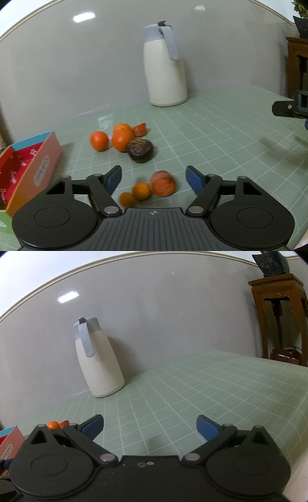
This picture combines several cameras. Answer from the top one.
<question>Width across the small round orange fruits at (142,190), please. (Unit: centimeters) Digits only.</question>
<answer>2.2</answer>
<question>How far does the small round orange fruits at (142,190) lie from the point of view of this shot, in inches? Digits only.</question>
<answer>6.1</answer>
